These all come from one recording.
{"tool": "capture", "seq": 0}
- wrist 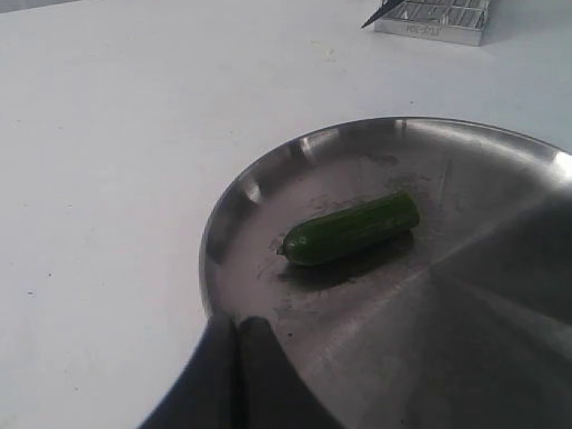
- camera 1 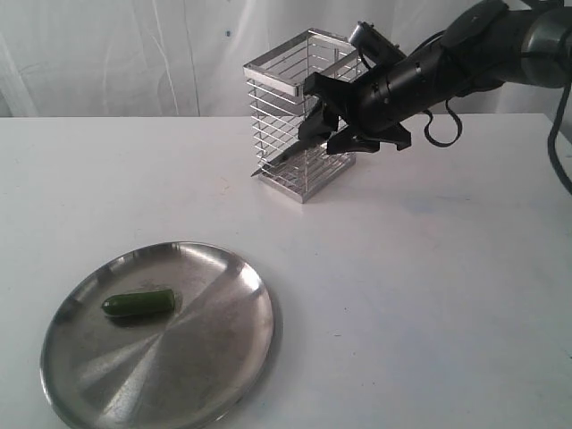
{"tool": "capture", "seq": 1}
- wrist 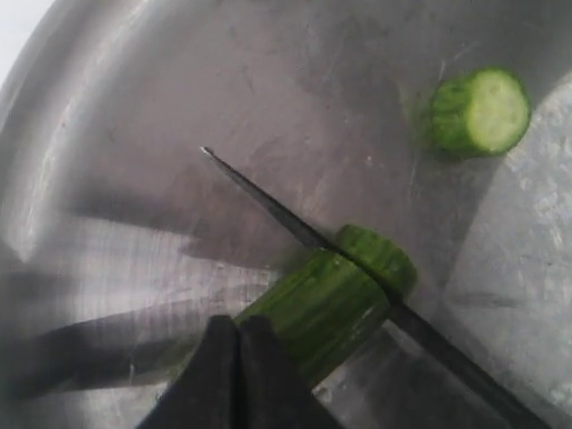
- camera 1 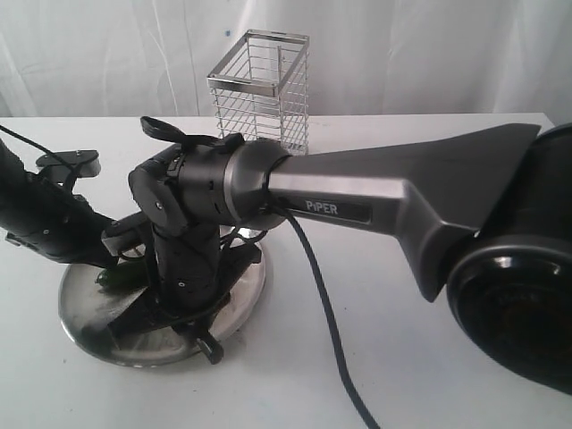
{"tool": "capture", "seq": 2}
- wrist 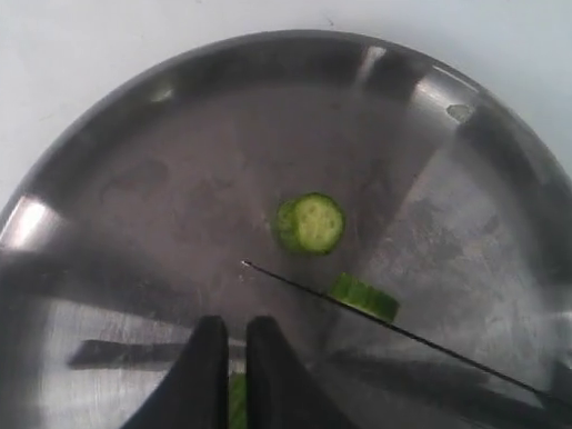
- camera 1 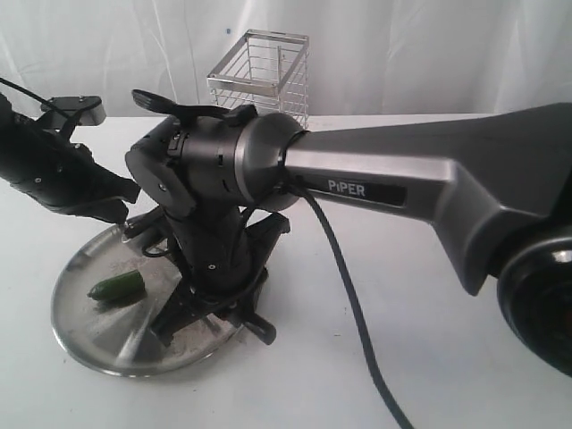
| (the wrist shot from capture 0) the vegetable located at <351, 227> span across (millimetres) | 26 |
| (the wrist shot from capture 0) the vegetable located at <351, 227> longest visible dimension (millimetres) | 86 |
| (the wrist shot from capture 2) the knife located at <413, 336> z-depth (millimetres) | 230 |
